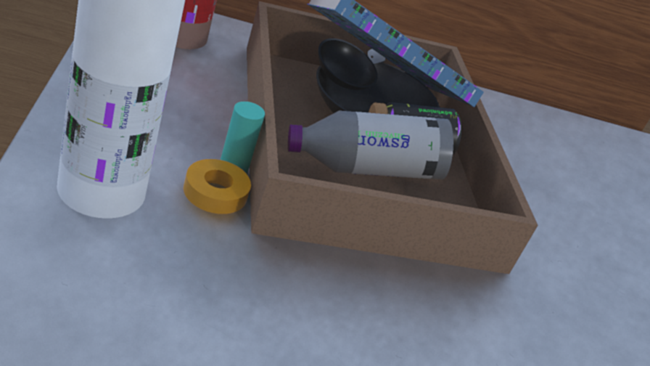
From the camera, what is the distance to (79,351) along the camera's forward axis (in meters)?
0.65

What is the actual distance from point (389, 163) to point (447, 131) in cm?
7.3

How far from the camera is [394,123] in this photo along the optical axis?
867 millimetres

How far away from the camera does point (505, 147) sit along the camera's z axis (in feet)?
3.72

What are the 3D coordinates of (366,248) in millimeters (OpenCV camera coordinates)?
(45, 71, 857)

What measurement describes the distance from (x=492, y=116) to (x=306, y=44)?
0.989ft

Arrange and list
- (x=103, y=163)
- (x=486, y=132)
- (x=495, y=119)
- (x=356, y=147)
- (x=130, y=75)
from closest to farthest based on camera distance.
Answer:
(x=130, y=75)
(x=103, y=163)
(x=356, y=147)
(x=486, y=132)
(x=495, y=119)

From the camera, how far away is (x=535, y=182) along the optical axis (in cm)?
107.9

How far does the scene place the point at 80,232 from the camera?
0.76 metres

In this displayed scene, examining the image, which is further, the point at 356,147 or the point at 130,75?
the point at 356,147

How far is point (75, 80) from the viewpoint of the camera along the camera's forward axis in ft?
2.32

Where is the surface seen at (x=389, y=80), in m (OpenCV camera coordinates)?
(0.091, -0.145, 1.122)

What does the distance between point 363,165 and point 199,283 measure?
0.23m

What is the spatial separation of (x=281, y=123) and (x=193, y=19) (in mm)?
196

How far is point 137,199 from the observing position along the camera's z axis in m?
0.80

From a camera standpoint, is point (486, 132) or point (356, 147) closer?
point (356, 147)

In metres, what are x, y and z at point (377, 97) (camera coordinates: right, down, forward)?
(0.074, -0.120, 1.116)

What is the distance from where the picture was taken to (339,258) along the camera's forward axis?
83.7cm

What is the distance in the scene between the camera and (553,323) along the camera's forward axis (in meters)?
0.85

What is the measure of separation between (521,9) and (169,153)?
2.737ft

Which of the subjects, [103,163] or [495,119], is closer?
[103,163]

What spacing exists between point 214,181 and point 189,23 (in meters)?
0.29

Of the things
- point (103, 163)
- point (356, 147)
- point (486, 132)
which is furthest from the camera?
point (486, 132)
